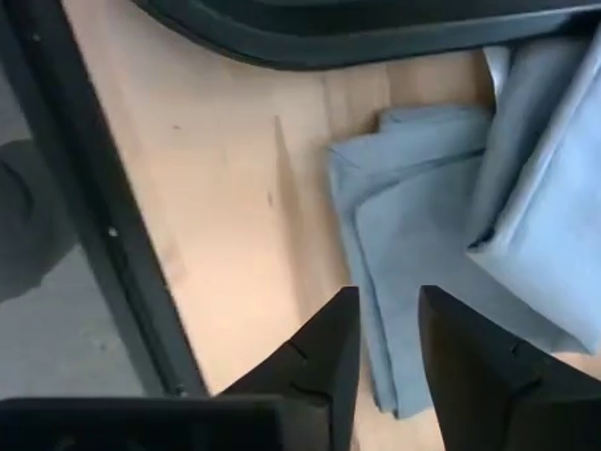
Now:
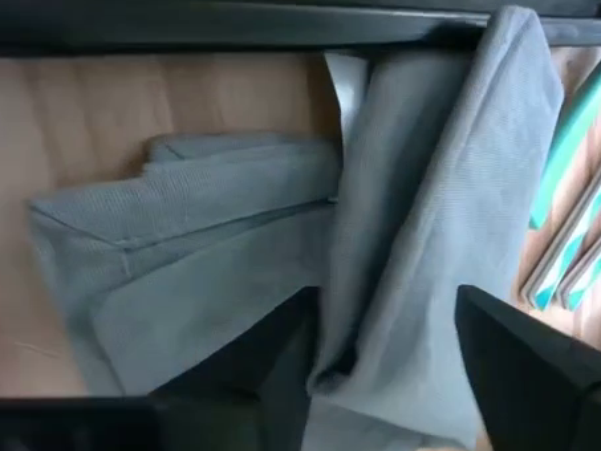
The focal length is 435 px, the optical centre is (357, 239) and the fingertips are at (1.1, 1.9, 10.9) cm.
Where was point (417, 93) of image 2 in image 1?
[548, 69]
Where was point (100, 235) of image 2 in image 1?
[359, 166]
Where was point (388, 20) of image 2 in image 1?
[530, 20]
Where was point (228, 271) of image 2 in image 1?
[427, 193]
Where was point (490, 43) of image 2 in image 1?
out of view
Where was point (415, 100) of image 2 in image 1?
[546, 74]
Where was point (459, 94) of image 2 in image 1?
[578, 68]
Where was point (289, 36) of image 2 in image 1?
[461, 41]
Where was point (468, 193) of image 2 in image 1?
[585, 138]
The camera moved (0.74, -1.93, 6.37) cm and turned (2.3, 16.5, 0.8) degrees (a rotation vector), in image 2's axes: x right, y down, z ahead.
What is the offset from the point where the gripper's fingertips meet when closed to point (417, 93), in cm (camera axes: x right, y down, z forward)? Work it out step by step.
In image 1: (548, 69)
Lens distortion: small
Corrected for the turn = (548, 69) rotated by (-2.3, -16.5, -0.8) degrees = (408, 99)
Parallax in x = 408 − 417 = -9 px, too small to triangulate
Depth ≈ 12.1 cm
Right of the camera = (x − centre x) × depth ÷ focal length = (417 − 357) × 12.1 ÷ 435 = 1.7 cm
Down from the camera = (y − centre y) × depth ÷ focal length = (93 − 239) × 12.1 ÷ 435 = -4.1 cm
From the fingertips = (right, down, depth) − fingertips = (1.7, -4.1, 12.1) − (1.1, 1.9, 10.9) = (0.6, -6.0, 1.2) cm
If I closed now, would that point be between the fingertips? no
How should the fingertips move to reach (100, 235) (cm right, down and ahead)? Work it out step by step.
In image 1: (359, 166)
Lens distortion: small
Corrected for the turn = (359, 166) rotated by (-2.3, -16.5, -0.8) degrees = (230, 182)
Parallax in x = 230 − 100 = 130 px
Pixels from centre = 230 − 357 = -127 px
Depth = (focal length × move right − pixels from centre × move ahead) ÷ parallax = (435 × 0.74 − (-127) × 6.37) ÷ 130 = (321.9 − (-808.99)) ÷ 130 = 1130.89 ÷ 130 = 8.7 cm
Right of the camera = (x − centre x) × depth ÷ focal length = (100 − 357) × 8.7 ÷ 435 = -5.1 cm
Down from the camera = (y − centre y) × depth ÷ focal length = (235 − 239) × 8.7 ÷ 435 = -0.1 cm
From the fingertips = (right, down, depth) − fingertips = (-5.1, -0.1, 8.7) − (1.1, 1.9, 10.9) = (-6.2, -2.0, -2.2) cm
If I closed now, would that point be between the fingertips? no
